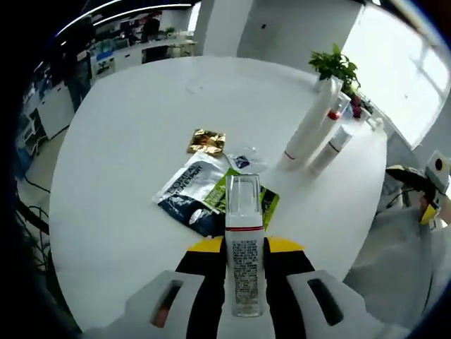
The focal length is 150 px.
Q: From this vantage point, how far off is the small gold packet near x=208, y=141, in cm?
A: 27.4 cm
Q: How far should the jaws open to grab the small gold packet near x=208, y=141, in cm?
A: 6.4 cm
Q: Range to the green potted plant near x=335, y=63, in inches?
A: 23.6 in
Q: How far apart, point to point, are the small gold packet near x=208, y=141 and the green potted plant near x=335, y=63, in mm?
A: 973 mm
